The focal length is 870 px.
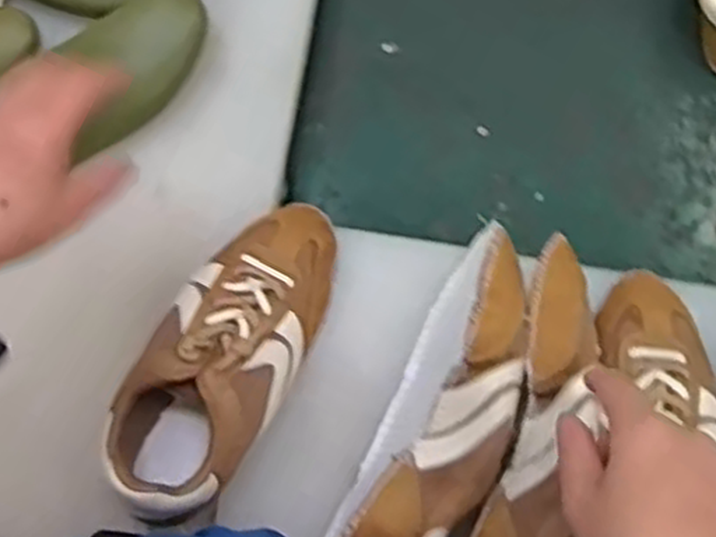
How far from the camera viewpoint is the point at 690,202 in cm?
68.6

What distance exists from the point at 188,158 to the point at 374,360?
0.203 metres

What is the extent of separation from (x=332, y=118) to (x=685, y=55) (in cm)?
29.7

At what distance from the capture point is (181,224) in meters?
0.638

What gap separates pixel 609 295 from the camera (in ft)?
1.994

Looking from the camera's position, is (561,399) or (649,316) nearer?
(561,399)

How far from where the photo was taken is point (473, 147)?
27.45 inches

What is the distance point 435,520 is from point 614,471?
15.1cm

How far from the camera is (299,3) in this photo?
0.677 metres

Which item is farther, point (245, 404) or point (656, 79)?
point (656, 79)

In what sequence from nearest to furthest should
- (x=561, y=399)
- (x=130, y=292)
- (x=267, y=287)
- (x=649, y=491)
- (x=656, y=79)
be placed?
(x=649, y=491) < (x=561, y=399) < (x=267, y=287) < (x=130, y=292) < (x=656, y=79)

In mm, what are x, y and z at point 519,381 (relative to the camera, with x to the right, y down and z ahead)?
(94, 66, 517)

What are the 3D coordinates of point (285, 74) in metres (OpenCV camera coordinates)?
(-0.056, -0.149, 0.664)

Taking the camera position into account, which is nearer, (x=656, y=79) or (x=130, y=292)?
(x=130, y=292)

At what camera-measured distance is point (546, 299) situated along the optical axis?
20.80 inches

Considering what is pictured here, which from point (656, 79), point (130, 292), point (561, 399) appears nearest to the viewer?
point (561, 399)

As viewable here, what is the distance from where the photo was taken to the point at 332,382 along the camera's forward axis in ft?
1.990

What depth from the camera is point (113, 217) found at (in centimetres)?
62.3

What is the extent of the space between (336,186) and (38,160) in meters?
0.288

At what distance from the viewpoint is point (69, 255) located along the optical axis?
24.04 inches

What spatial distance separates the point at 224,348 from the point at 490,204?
0.853 ft

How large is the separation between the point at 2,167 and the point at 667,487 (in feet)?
1.099

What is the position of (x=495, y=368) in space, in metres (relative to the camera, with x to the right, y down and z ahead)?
(0.081, 0.058, 0.517)
